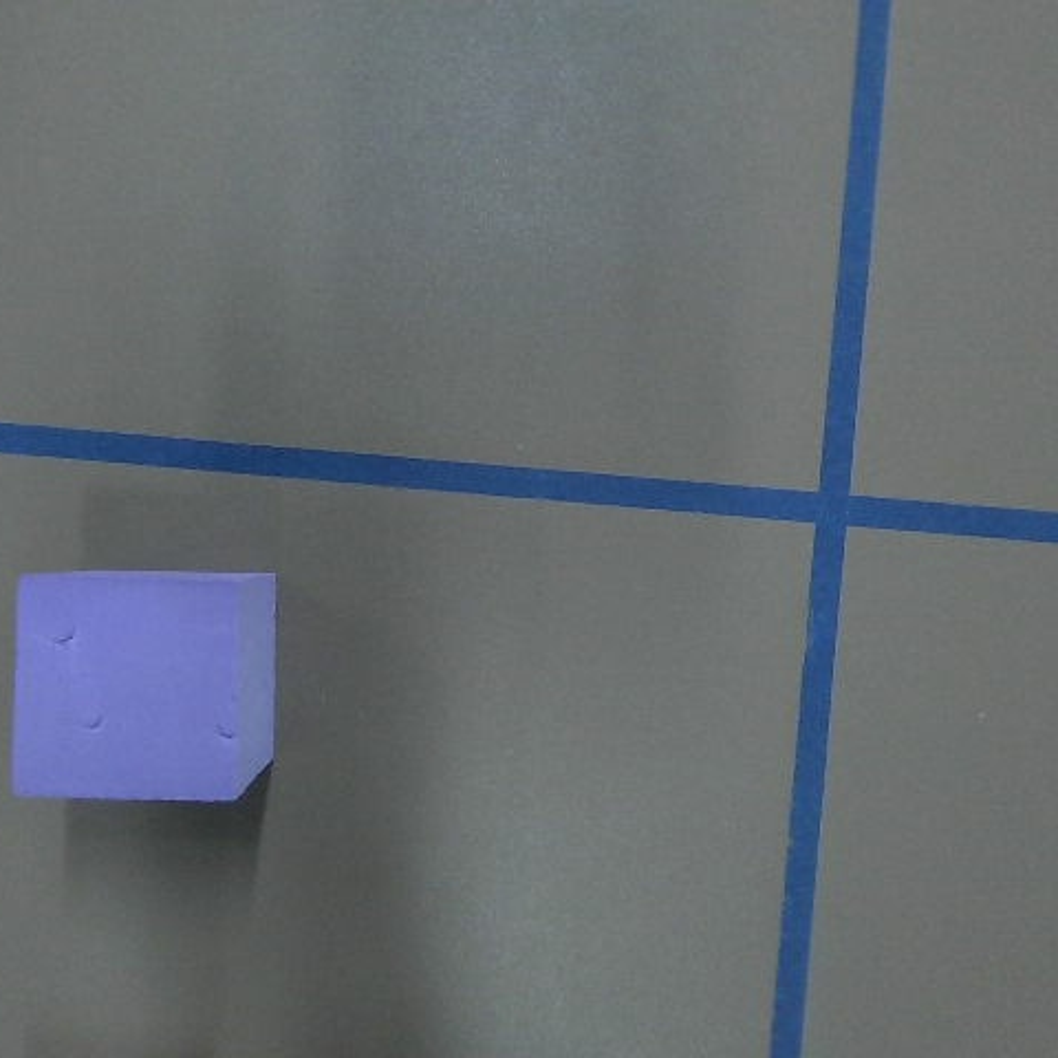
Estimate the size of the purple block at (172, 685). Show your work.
Real span ≈ 7.7 cm
Endpoints: (16, 683), (274, 687)
Apparent span = √((274 - 16)² + (687 - 683)²) = 258 px
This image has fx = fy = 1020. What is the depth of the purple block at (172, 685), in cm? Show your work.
Distance from the camera = focal length × real span / apparent span = 1020 × 7.7 / 258 = 30.4 cm
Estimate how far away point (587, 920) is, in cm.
33.6
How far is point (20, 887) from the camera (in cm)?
33.9
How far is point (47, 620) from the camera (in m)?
0.28
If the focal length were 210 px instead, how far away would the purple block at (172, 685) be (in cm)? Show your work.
Distance from the camera = focal length × real span / apparent span = 210 × 7.7 / 258 = 6.3 cm
